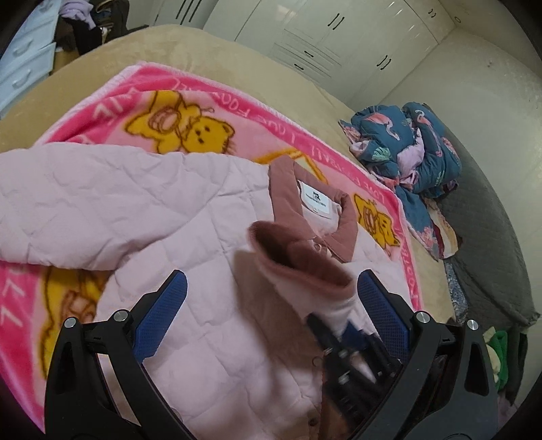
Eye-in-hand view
- What is the Euclidean distance between the tan bed at pixel column 254, row 64 and the pink bear-print blanket at pixel column 189, row 98? Report lengths in inches. A rough figure will do.
- roughly 29 inches
- Estimate the distance from the camera to the pink bear-print blanket at pixel column 189, row 98. Report lengths in inches. A rough figure will do.
- The camera is 15 inches from the pink bear-print blanket at pixel column 189, row 98.
- Which has the larger depth value, the tan bed at pixel column 254, row 64 or pixel column 202, row 347?
- The tan bed at pixel column 254, row 64, by depth.
- Which of pixel column 436, row 181 and pixel column 395, row 306 is the camera farther from?
- It's pixel column 436, row 181.
